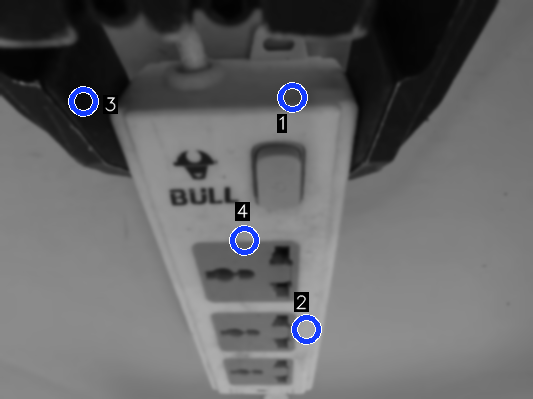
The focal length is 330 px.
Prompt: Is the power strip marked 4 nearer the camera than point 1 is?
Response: no

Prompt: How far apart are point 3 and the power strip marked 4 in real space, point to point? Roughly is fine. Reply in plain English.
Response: A string stretched from point 3 to the power strip marked 4 would measure 5 centimetres.

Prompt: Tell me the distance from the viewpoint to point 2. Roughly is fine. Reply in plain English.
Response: From the lens, point 2 is about 13 centimetres away.

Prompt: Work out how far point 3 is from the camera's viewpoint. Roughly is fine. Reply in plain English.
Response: The camera's distance to point 3 comes out to 7 centimetres.

